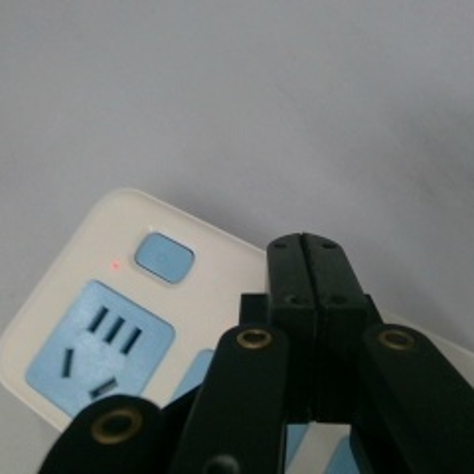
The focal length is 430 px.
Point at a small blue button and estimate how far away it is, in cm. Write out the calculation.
Position in the image: (164, 257)
Edges: (156, 273), (173, 242)
Size in the image = √((173 − 156)² + (273 − 242)²) = 35 px
Real size ≈ 1.0 cm
Depth = focal length × real size ÷ size in the image = 430 × 1.0 ÷ 35 = 12.3 cm
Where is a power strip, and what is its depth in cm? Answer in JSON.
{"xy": [129, 311], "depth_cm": 12.1}
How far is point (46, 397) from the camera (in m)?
0.116
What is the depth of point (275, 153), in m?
0.165
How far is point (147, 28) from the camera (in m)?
0.206
